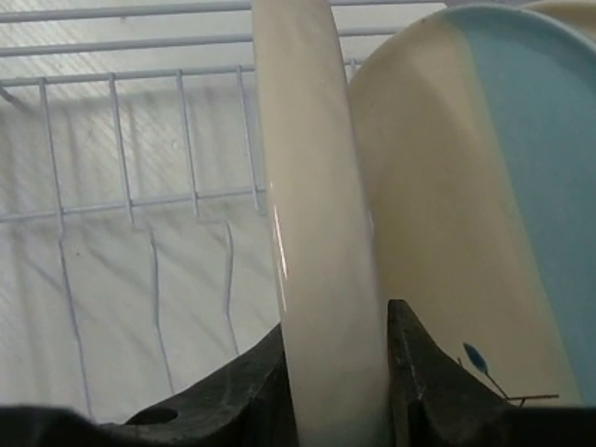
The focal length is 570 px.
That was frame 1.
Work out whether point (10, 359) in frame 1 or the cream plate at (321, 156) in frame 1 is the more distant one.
Point (10, 359) in frame 1
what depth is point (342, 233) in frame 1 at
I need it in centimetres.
9.3 cm
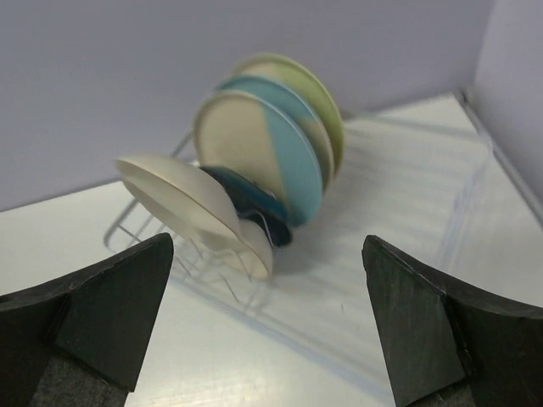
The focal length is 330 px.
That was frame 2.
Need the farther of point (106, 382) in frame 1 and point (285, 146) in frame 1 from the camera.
Point (106, 382) in frame 1
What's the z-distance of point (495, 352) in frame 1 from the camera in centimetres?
15.9 cm
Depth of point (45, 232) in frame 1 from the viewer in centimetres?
30.2 cm
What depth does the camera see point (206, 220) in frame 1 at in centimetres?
30.8 cm
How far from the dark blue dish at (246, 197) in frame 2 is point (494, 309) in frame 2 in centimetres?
35.8 cm
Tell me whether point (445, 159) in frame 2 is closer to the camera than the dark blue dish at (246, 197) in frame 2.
No
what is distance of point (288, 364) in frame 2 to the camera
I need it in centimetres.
39.8 cm
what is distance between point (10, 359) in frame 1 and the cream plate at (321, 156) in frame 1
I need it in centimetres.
26.0 cm
